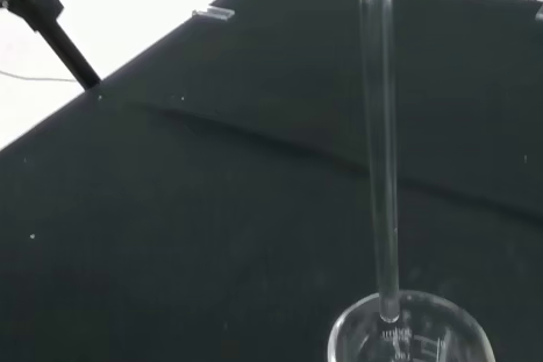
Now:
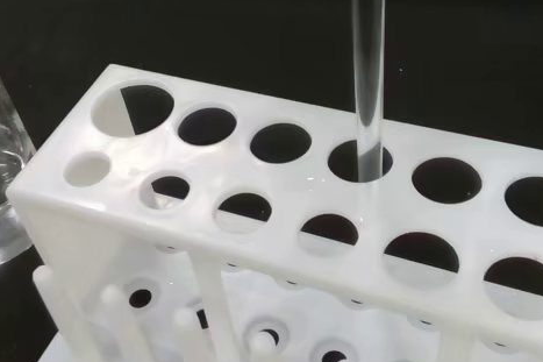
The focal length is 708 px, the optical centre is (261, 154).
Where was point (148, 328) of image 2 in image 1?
out of view
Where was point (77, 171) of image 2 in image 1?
out of view
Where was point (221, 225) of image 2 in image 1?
out of view
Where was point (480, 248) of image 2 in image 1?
out of view
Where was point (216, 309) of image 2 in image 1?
out of view
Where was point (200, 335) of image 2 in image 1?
out of view
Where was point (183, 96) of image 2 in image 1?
out of view
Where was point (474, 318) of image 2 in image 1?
out of view
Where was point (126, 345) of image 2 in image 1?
out of view
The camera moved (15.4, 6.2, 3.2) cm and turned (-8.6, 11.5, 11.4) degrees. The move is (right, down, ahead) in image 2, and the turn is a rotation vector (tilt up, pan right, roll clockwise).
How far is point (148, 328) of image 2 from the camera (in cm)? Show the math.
Match in image 1: out of view, so can't triangulate
Estimated depth ≈ 29.7 cm
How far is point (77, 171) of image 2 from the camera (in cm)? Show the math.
Match in image 1: out of view, so can't triangulate
Estimated depth ≈ 25.0 cm
